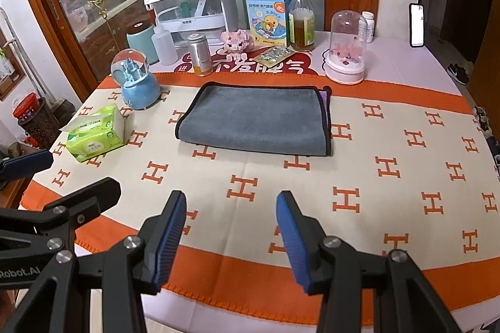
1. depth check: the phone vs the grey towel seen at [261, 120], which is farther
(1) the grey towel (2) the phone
(2)
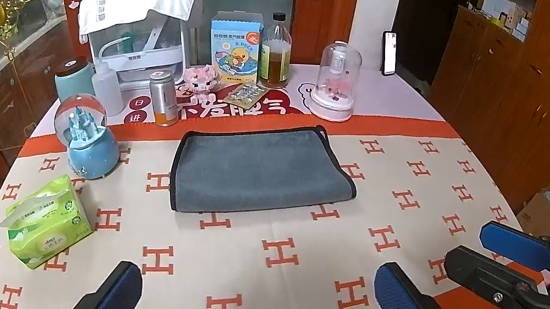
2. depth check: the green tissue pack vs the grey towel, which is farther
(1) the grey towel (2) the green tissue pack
(1)
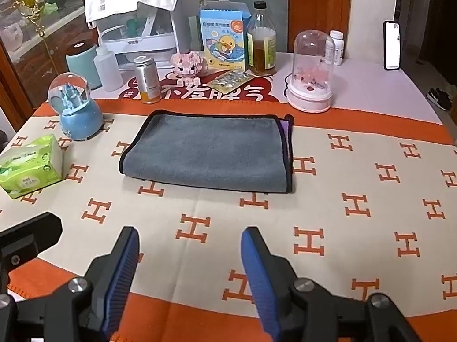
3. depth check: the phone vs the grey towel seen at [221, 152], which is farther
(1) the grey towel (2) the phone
(2)
